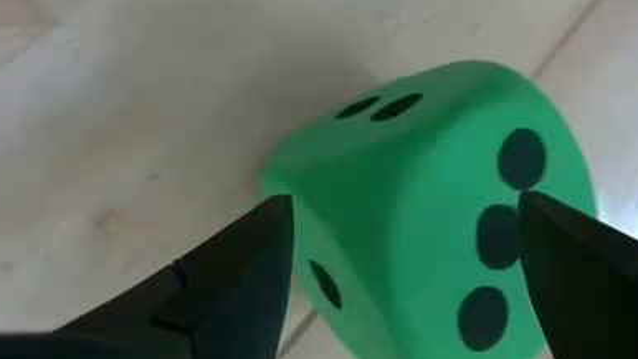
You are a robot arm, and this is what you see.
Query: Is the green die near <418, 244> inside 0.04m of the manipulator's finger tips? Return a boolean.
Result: true
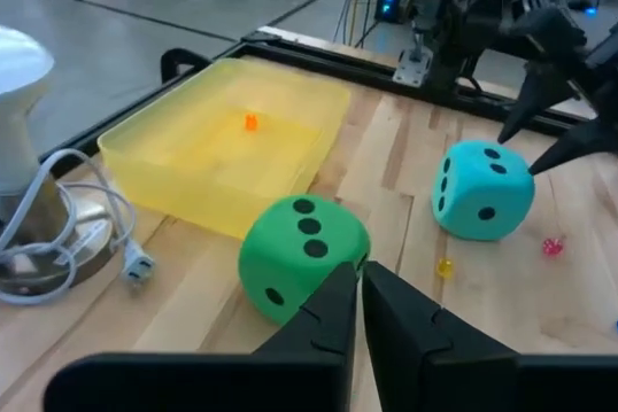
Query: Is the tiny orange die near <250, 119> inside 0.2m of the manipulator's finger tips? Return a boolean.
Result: false
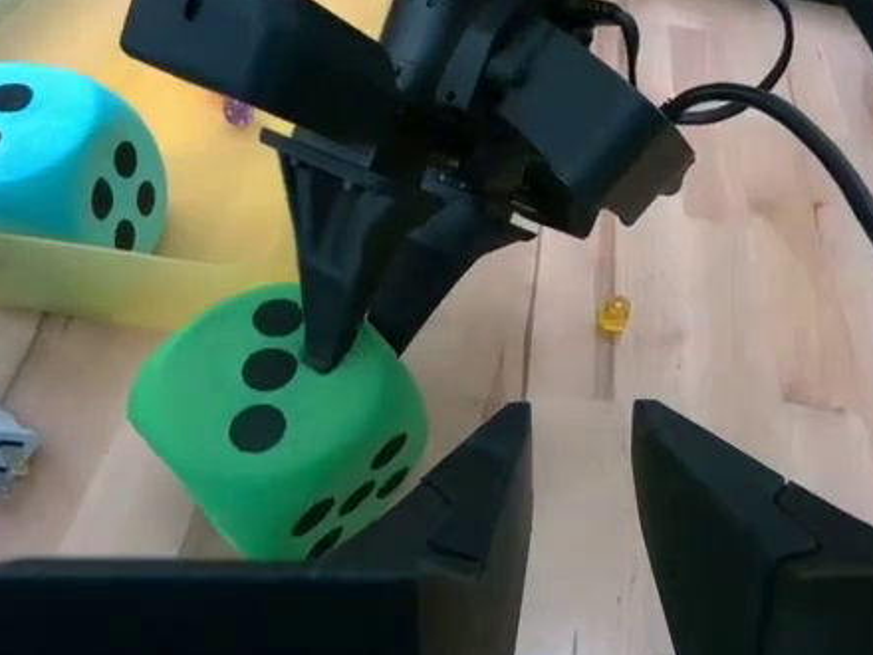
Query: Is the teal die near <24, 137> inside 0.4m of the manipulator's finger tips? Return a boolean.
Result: true
